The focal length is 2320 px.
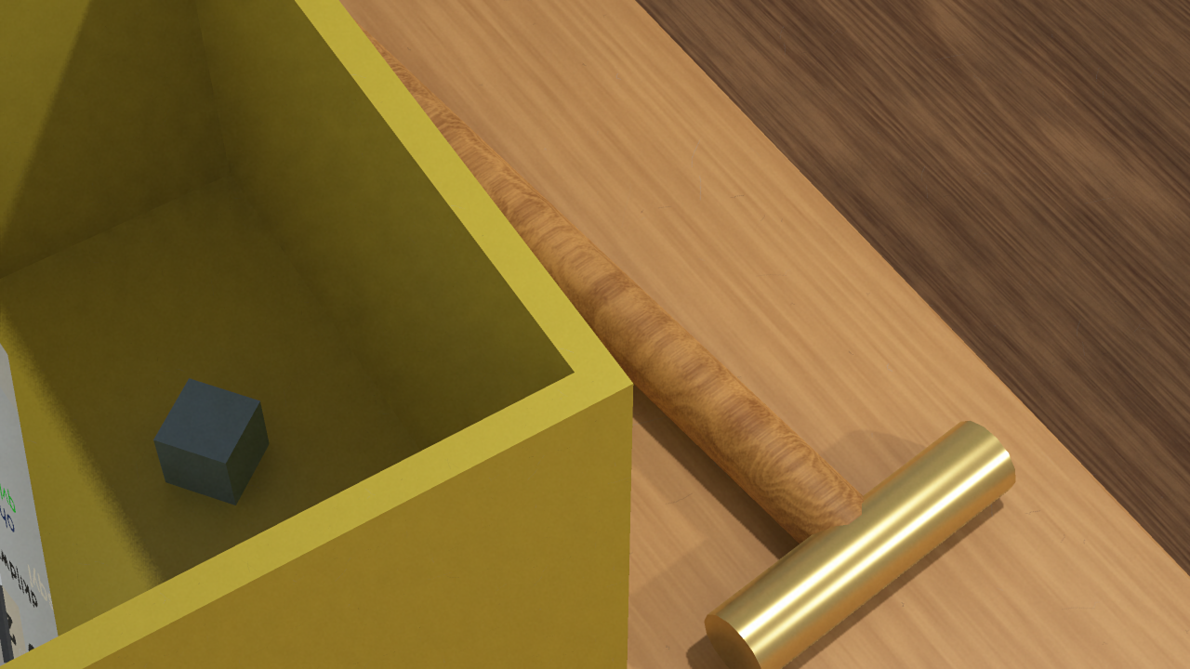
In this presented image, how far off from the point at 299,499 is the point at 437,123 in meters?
0.149

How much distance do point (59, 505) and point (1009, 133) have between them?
122.4 cm

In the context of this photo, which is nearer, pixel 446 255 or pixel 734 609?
pixel 446 255

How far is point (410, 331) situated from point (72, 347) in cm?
14.7

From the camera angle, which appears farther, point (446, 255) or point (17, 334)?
point (17, 334)

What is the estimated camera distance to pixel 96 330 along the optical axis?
0.794 meters

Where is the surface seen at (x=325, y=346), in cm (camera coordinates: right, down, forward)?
(-9.2, 0.4, 79.0)

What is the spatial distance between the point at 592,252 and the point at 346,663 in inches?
8.93

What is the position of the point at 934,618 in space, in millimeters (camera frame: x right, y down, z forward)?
(107, 90, 732)

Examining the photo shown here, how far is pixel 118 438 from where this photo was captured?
2.521 ft

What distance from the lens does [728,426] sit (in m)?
0.746

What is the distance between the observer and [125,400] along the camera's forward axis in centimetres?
77.7

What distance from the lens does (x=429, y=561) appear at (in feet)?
1.924

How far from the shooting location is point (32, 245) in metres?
0.804

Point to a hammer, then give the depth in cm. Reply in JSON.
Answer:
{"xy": [747, 437], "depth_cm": 74.3}

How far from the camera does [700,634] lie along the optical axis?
0.729 metres

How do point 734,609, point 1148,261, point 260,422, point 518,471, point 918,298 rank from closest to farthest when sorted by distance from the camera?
point 518,471 < point 734,609 < point 260,422 < point 918,298 < point 1148,261

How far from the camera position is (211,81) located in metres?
0.794
